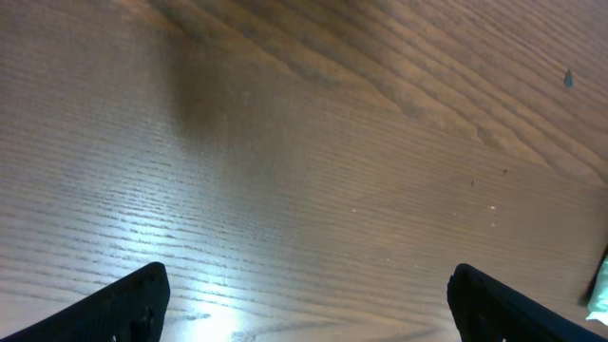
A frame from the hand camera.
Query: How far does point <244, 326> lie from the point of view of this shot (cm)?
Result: about 23.6 centimetres
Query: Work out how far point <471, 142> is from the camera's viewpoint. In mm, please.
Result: about 267 millimetres
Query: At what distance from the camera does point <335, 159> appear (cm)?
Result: about 23.2 centimetres
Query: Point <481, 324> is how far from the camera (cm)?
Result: about 8.0 centimetres
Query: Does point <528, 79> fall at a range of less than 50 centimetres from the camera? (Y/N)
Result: Y
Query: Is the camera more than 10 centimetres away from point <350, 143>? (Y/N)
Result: Y
